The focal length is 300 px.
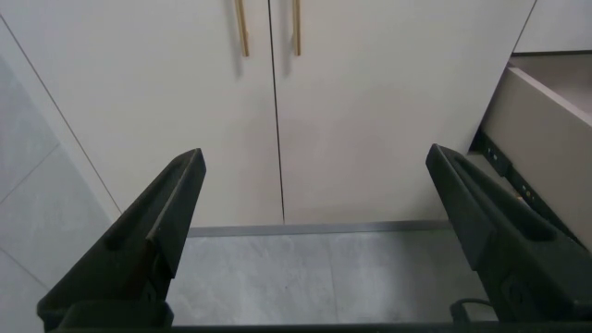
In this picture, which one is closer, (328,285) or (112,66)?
(112,66)

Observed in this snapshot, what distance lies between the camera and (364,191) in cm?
69.8

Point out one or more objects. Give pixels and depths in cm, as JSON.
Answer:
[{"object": "cabinet doors", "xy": [280, 91], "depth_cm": 52.9}]

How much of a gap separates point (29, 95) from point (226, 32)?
0.371 meters

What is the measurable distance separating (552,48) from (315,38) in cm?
39.6

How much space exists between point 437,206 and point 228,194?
0.511m

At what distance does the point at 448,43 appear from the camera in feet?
1.585

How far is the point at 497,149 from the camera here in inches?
22.32

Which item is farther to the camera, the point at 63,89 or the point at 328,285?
the point at 328,285

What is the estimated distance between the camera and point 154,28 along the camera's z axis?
456mm

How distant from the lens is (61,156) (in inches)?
23.28

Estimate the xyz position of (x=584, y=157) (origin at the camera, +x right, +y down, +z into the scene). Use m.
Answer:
(0.391, -0.014, 0.398)

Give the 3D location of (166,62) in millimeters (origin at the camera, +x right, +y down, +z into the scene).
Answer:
(-205, -173, 490)

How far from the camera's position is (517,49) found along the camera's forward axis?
1.614 ft

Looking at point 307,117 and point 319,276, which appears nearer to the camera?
point 307,117

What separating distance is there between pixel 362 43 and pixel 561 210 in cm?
39.1

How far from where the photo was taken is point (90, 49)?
1.554 feet

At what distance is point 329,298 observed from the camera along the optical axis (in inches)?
28.93
